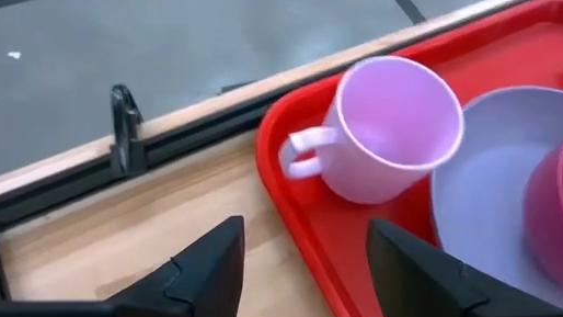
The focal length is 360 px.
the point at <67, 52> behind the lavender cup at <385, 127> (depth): 41.3 inches
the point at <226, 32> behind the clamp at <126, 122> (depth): 47.1 inches
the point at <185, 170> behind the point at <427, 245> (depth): 8.6 inches
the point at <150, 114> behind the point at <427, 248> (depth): 46.9 inches
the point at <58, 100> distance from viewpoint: 49.7 inches
